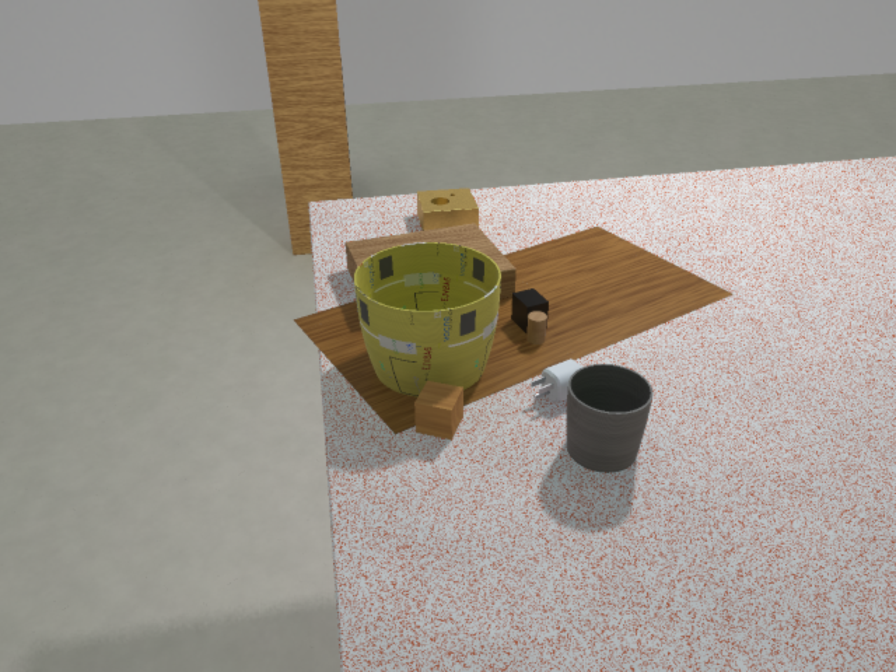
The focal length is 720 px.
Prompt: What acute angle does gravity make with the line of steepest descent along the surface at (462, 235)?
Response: Roughly 90 deg

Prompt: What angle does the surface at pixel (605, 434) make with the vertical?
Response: Roughly 3 deg

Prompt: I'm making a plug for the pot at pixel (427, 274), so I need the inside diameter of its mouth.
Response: Roughly 5.5 in

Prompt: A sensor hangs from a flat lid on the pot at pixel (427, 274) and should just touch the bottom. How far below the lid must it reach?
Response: Roughly 4.1 in

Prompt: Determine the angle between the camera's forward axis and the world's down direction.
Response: Roughly 57 deg

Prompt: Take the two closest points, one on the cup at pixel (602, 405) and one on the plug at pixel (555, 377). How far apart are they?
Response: Roughly 1.3 in

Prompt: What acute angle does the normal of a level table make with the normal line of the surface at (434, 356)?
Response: Roughly 84 deg

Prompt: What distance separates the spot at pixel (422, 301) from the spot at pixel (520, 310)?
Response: Roughly 4.4 in

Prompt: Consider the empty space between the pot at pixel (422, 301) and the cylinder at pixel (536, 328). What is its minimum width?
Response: Roughly 1.9 in

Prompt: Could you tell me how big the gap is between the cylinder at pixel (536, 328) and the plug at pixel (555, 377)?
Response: Roughly 2.8 in

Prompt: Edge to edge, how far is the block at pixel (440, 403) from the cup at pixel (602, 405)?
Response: Roughly 3.8 in

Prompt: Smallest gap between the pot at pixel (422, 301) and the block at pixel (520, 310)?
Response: Roughly 2.1 in

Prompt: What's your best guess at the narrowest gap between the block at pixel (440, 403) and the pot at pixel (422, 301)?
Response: Roughly 0.4 in

